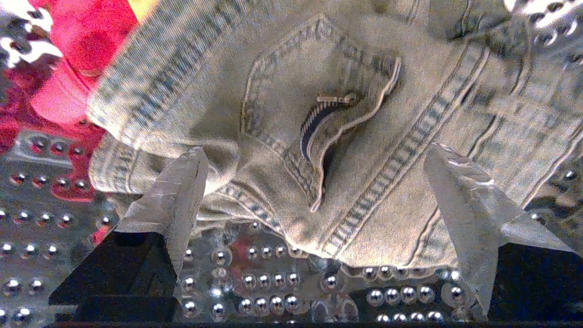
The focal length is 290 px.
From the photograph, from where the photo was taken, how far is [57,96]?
0.173m

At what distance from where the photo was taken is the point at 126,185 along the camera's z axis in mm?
194
